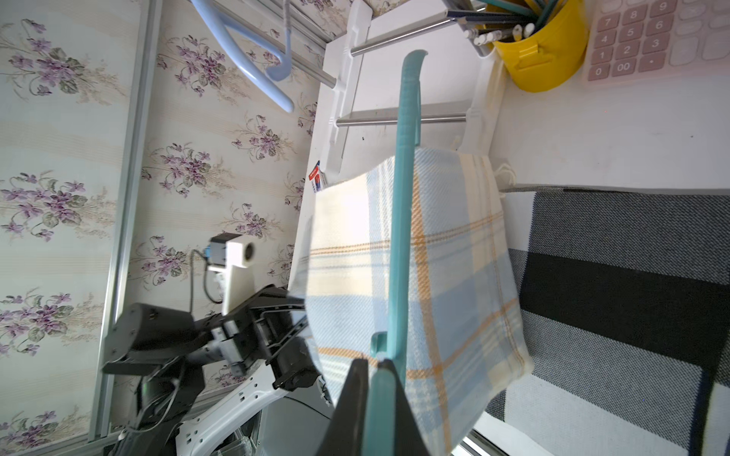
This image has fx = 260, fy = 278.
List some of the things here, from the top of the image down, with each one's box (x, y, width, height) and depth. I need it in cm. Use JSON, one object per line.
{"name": "yellow cup", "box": [494, 0, 95, 92], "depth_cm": 30.6}
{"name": "white metal drying rack", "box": [295, 0, 212, 245], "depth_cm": 44.1}
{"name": "pencil", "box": [457, 17, 67, 11], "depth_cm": 29.9}
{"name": "plaid cloth", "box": [291, 149, 242, 307], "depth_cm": 24.9}
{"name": "plaid cloth", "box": [487, 190, 243, 266], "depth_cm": 27.8}

